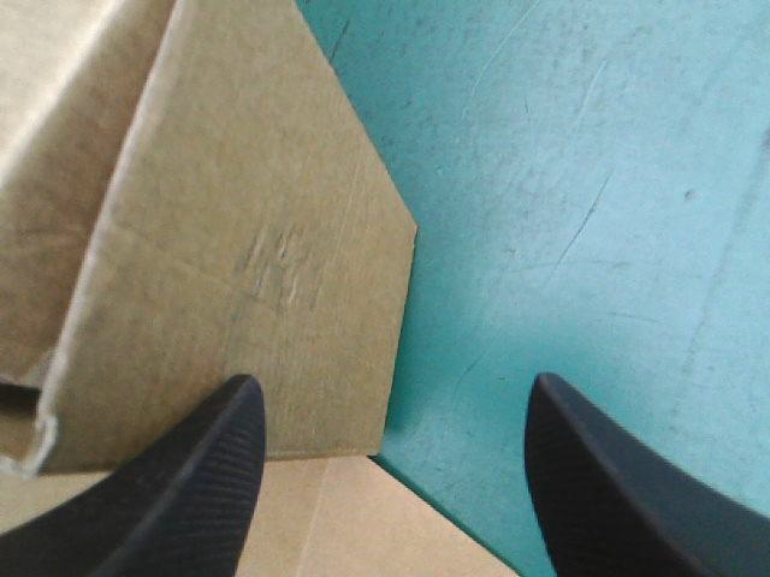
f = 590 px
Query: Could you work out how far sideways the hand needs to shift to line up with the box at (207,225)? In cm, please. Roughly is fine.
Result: It's 3 cm to the left.
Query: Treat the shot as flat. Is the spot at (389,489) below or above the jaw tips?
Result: In the shot, the spot at (389,489) is below the jaw tips.
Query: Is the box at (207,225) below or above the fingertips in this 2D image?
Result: In the 2D image, the box at (207,225) is above the fingertips.
